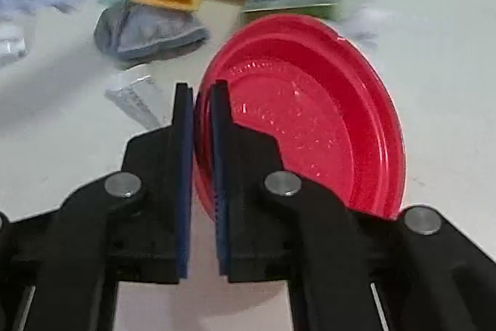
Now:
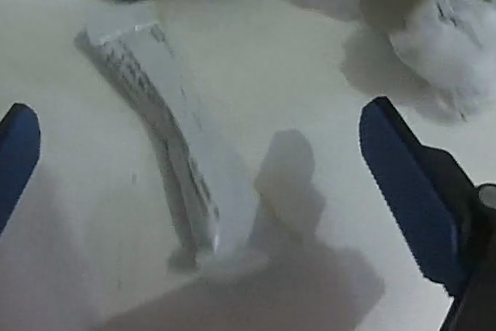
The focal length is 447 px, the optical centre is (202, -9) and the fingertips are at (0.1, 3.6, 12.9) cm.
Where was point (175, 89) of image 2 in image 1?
[157, 105]
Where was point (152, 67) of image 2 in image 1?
[147, 99]
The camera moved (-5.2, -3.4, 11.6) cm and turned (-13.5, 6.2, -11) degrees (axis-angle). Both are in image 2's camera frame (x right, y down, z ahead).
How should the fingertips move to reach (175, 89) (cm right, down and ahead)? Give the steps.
Match in image 1: (157, 105)
Lens distortion: small
With the camera's turn undone = (157, 105) rotated by (13.5, -6.2, 11) degrees = (99, -16)
Parallax in y = -16 - 89 = -105 px
Pixels from centre = -16 - (-9) = -7 px
Depth = (focal length * move down - pixels from centre * move ahead) / parallax = (447 * (-3.4) - (-7) * 11.6) / (-105) = (-1519.8 - (-81.2)) / (-105) = -1438.6 / (-105) = 13.7 cm
Right of the camera = (x - centre x) * depth / focal length = (175 - 202) * 13.7 / 447 = -0.8 cm
Down from the camera = (y - centre y) * depth / focal length = (89 - (-9)) * 13.7 / 447 = 3.0 cm
From the fingertips = (right, down, depth) - fingertips = (-0.8, 3.0, 13.7) - (0.1, 3.6, 12.9) = (-0.9, -0.6, 0.8) cm
Would the fingertips close on that exact spot? maybe
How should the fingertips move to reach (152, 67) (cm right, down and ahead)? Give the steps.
Match in image 1: (147, 99)
Lens distortion: small
With the camera's turn undone = (147, 99) rotated by (13.5, -6.2, 11) degrees = (90, -24)
Parallax in y = -24 - 67 = -91 px
Pixels from centre = -24 - (-9) = -15 px
Depth = (focal length * move down - pixels from centre * move ahead) / parallax = (447 * (-3.4) - (-15) * 11.6) / (-91) = (-1519.8 - (-174)) / (-91) = -1345.8 / (-91) = 14.8 cm
Right of the camera = (x - centre x) * depth / focal length = (152 - 202) * 14.8 / 447 = -1.7 cm
Down from the camera = (y - centre y) * depth / focal length = (67 - (-9)) * 14.8 / 447 = 2.5 cm
From the fingertips = (right, down, depth) - fingertips = (-1.7, 2.5, 14.8) - (0.1, 3.6, 12.9) = (-1.8, -1.1, 1.9) cm
Would the fingertips close on that exact spot? no
